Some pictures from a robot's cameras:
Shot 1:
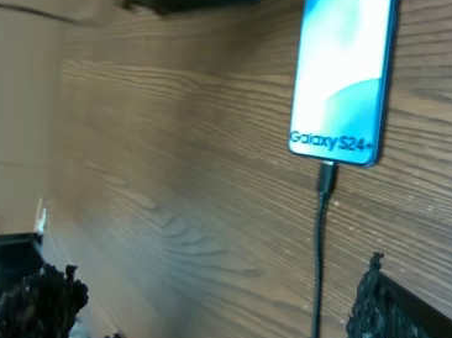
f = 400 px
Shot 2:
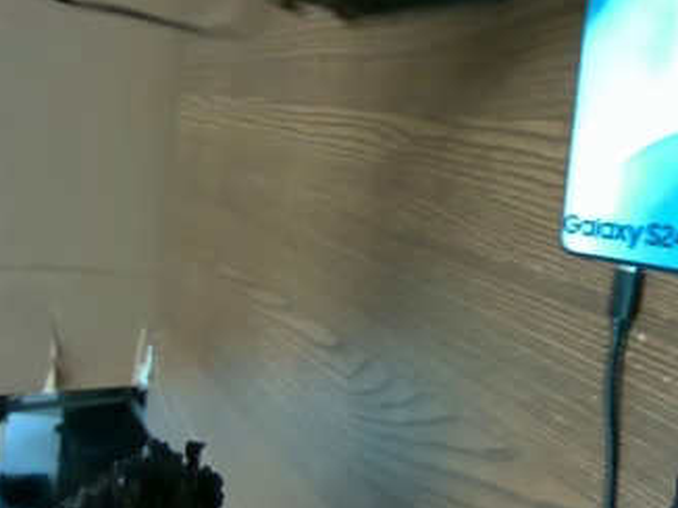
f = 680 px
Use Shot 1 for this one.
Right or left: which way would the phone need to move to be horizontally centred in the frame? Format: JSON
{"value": "left"}
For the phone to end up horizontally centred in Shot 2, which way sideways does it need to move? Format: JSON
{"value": "left"}
